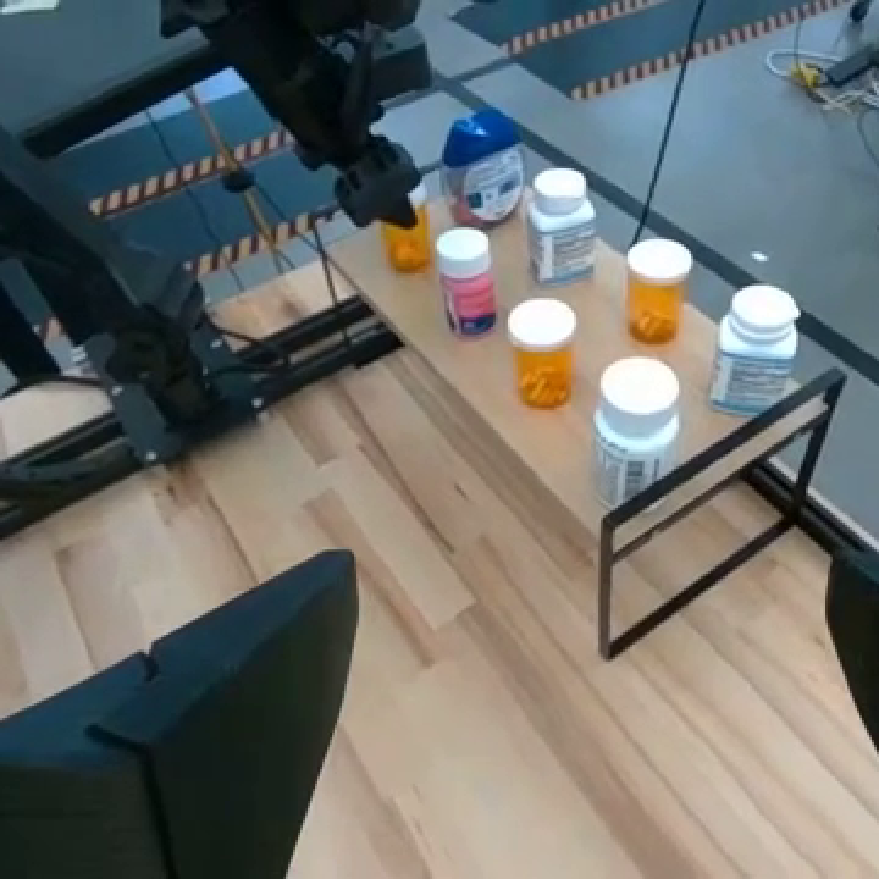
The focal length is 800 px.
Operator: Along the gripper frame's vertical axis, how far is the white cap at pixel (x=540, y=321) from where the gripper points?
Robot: 5.4 cm down.
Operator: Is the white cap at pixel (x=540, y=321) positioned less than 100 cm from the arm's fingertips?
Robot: Yes.
